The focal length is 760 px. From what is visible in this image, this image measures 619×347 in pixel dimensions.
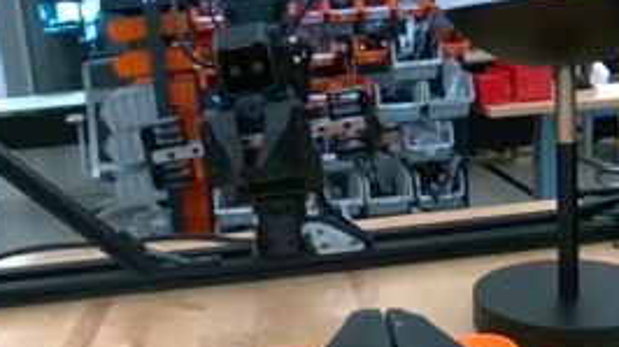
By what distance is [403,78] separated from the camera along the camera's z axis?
84.78 inches

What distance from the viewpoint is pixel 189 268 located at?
0.757 metres

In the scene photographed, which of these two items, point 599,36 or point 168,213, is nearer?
point 599,36

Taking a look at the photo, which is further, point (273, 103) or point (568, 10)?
point (273, 103)

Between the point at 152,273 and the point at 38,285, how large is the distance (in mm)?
113

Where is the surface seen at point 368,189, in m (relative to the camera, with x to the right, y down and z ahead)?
(0.177, 0.051, 2.272)

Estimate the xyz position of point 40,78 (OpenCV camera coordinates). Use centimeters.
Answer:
(-168.5, -59.4, 479.0)

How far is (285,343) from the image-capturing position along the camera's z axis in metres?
0.609

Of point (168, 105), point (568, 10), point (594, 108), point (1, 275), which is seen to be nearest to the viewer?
point (568, 10)

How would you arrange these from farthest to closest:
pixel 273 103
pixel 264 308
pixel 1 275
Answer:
pixel 1 275 → pixel 264 308 → pixel 273 103

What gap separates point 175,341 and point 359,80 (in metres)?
1.582

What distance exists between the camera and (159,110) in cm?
250.3

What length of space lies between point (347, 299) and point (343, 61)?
5.100ft

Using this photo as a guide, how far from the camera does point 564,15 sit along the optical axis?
496mm

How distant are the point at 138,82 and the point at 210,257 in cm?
188.6

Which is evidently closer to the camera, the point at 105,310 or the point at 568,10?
the point at 568,10

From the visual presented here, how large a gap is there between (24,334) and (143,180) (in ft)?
6.652

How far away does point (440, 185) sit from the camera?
7.280ft

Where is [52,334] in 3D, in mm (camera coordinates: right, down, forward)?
(-227, 142, 665)

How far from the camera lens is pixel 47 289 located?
74.8 cm

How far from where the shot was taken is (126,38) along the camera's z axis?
2501mm

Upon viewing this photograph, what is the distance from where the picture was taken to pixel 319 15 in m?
2.142

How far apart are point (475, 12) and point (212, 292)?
1.225 feet
